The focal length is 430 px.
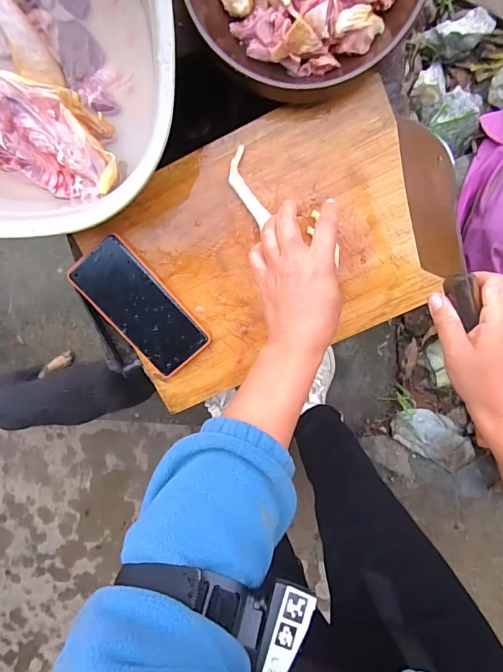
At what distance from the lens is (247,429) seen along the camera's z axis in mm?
312

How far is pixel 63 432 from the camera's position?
1164 millimetres

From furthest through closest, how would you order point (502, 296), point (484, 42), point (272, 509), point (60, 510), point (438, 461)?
point (60, 510) > point (438, 461) > point (484, 42) > point (502, 296) > point (272, 509)

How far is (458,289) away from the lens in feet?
1.16

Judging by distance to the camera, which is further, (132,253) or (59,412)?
(59,412)

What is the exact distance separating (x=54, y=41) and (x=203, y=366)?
1.217 ft

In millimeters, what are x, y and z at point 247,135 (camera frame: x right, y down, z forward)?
(-4, -207, 444)

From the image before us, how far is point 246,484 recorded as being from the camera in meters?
0.29

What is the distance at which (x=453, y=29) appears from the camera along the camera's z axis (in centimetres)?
87.8

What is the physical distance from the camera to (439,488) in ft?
3.61

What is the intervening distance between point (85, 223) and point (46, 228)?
37 millimetres

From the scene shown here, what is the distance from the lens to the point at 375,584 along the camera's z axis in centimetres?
44.5

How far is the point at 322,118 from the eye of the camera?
0.44 meters

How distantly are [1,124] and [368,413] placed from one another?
3.275ft

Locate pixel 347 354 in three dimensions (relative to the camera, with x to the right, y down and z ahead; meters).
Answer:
(0.248, 0.047, 1.106)

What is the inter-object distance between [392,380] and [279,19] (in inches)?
35.30

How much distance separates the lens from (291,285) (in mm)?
378

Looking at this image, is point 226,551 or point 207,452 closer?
point 226,551

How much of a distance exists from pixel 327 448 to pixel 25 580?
1.08m

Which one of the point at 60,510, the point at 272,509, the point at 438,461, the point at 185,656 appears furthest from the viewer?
the point at 60,510

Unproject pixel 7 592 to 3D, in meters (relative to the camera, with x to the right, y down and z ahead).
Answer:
(-0.730, 0.766, 1.282)

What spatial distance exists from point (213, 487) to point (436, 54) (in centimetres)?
104.7

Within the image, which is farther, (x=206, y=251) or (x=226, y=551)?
(x=206, y=251)
